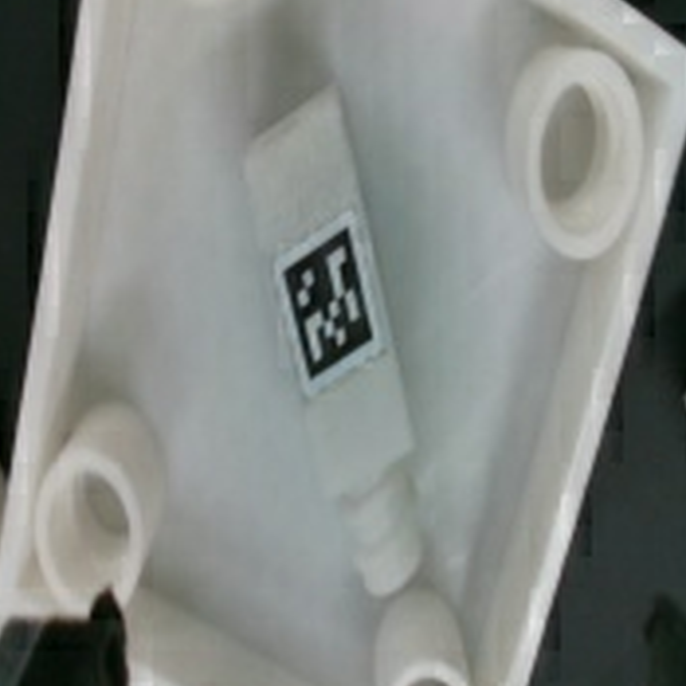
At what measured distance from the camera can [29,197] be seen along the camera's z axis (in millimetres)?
203

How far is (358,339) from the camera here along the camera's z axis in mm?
177

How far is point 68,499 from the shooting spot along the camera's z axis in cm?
20.0

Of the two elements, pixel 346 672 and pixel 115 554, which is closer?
pixel 115 554

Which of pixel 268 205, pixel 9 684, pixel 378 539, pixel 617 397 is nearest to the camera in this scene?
pixel 9 684

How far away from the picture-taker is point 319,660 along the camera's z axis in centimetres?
22.8

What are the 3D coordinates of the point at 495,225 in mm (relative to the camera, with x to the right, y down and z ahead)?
(50, -22, 203)

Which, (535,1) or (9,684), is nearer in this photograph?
(9,684)

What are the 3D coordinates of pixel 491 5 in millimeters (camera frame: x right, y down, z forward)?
(46, -59, 193)

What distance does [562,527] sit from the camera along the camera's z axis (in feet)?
0.622

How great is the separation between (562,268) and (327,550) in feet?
0.319

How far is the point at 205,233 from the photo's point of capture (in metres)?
0.202

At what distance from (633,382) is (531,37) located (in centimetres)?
7.8

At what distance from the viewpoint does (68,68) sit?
0.197m

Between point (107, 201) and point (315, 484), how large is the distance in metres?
0.087

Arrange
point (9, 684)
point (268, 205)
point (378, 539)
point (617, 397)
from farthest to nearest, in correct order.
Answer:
point (617, 397), point (378, 539), point (268, 205), point (9, 684)

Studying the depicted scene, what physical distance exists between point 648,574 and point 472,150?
0.367 feet

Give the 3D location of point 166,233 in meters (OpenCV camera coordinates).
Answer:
(-0.058, -0.020, 0.202)

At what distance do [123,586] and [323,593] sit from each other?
68mm

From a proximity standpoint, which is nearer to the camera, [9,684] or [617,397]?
[9,684]

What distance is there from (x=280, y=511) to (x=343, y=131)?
85 millimetres

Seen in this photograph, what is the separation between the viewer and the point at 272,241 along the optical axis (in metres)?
0.173

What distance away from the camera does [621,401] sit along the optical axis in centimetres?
21.7
